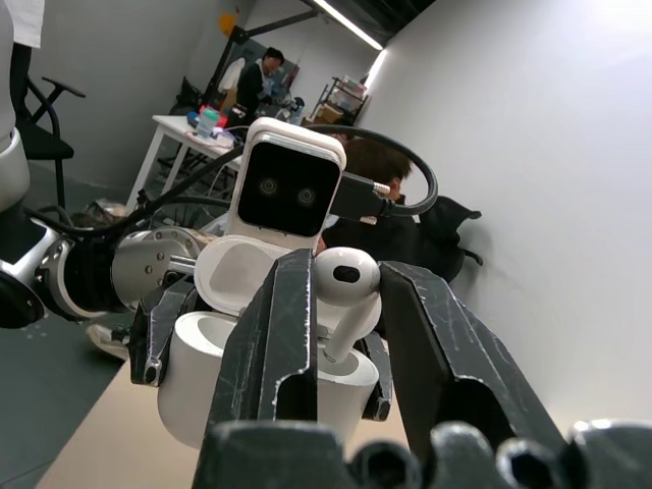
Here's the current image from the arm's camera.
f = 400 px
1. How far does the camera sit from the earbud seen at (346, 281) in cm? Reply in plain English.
That's 9.9 cm.
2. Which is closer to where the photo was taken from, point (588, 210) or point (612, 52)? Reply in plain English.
It looks like point (588, 210) is nearer.
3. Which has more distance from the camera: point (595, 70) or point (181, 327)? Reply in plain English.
Point (595, 70), it's more distant.
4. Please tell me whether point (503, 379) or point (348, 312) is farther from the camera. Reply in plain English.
point (348, 312)
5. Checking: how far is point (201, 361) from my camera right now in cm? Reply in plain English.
10.1 cm or so.
